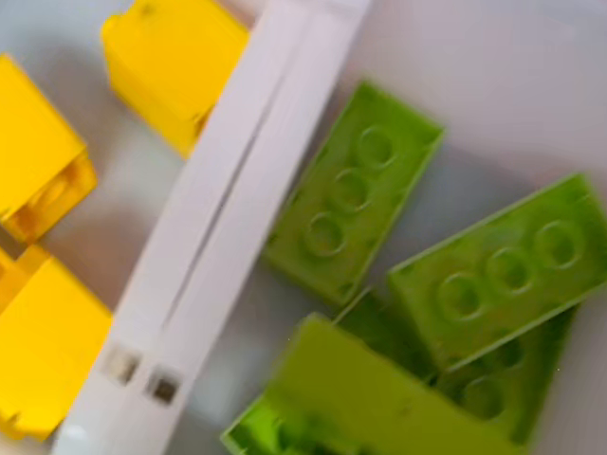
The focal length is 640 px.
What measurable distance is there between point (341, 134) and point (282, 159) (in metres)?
0.076

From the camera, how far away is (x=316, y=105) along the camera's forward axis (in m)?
0.147

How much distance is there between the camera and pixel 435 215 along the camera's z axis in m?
0.226

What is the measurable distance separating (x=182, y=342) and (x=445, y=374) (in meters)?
0.101

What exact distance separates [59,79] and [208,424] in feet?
0.399

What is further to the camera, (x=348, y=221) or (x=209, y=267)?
(x=348, y=221)

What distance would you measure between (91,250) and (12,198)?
0.037m

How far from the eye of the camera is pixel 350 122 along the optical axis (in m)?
0.216

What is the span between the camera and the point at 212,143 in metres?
0.141

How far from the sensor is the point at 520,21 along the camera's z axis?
0.176m

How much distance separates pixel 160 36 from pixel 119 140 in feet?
0.128

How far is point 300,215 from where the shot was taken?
8.15 inches

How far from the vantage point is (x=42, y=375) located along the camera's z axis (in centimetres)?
16.0

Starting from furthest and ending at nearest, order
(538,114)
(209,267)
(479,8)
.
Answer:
(538,114)
(479,8)
(209,267)

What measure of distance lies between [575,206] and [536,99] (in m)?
0.033

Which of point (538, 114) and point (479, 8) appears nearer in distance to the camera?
point (479, 8)

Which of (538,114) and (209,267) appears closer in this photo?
(209,267)

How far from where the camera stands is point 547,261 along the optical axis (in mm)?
201

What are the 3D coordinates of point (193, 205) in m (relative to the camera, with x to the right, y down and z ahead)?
(-0.024, -0.004, 0.136)

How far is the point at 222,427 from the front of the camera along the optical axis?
198 millimetres

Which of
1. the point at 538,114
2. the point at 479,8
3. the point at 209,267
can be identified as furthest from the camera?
the point at 538,114

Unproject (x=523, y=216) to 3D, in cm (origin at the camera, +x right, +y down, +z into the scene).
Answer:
(6.1, -0.2, 20.5)

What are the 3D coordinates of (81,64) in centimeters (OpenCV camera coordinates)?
(-7.9, -5.3, 21.8)
